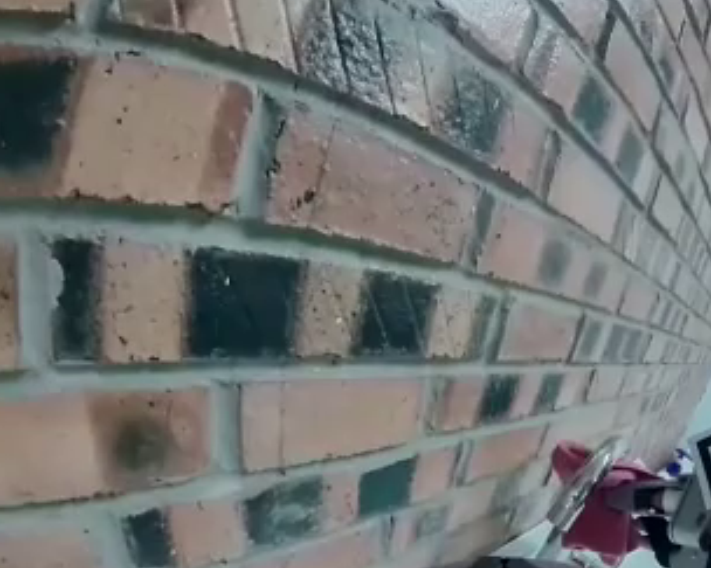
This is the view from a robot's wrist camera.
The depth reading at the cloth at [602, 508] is 0.23 m.
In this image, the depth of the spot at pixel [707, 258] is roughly 0.45 m.
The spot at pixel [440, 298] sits 0.20 m from the camera.
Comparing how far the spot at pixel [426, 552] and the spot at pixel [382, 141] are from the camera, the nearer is the spot at pixel [382, 141].
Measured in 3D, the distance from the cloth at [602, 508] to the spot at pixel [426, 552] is 0.18 m.
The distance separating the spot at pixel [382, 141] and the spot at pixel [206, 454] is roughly 0.16 m.
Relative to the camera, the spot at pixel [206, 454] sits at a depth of 0.16 m.
